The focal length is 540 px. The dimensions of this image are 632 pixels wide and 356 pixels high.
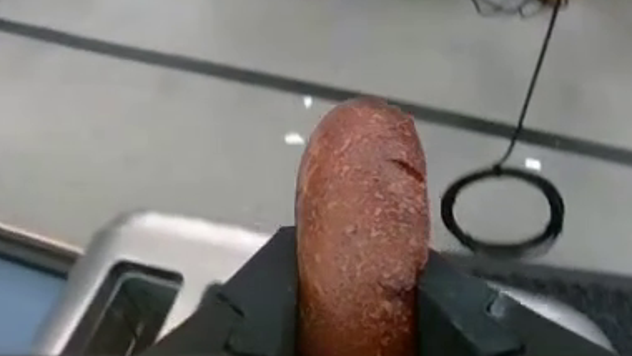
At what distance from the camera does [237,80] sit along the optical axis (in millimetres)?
1789

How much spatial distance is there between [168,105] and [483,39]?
3.786 feet

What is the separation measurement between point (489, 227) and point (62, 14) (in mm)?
1731

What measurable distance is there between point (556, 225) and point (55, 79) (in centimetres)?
163.1

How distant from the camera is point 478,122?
1712 millimetres

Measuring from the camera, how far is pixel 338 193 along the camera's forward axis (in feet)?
0.30

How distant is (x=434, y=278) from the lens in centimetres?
8.1

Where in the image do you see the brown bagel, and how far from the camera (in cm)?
(360, 267), 8.3 cm

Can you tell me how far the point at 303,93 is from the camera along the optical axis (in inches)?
69.38

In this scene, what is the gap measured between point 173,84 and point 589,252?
52.44 inches

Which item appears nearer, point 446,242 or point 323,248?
point 323,248

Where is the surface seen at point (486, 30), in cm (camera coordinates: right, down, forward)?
(63.1, -54.9, 200.1)

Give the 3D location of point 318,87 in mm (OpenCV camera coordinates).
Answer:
(6, -305, 1788)

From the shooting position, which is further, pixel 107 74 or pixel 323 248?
pixel 107 74

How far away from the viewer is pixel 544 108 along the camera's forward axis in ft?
5.75

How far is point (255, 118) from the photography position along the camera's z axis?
167.7 centimetres

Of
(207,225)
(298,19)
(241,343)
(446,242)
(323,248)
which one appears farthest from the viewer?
(298,19)

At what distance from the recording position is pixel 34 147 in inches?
62.07
